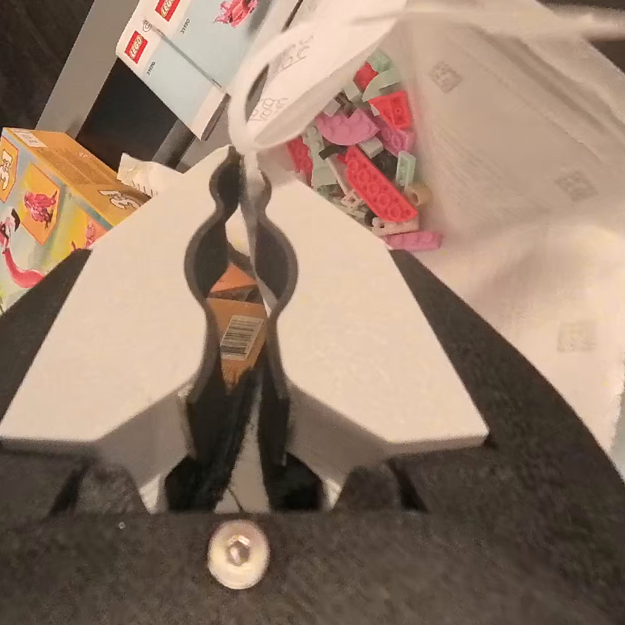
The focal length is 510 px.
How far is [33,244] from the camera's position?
1.215 ft

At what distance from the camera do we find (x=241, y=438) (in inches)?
14.19

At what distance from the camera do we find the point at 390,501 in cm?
6.5

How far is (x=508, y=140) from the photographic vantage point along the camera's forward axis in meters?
0.167

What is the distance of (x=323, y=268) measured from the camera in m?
0.093

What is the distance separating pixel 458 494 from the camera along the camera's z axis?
0.068 meters

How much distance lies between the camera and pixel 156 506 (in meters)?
0.324

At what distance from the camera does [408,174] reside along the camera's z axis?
21.4 centimetres

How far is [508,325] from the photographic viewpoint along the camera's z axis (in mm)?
187
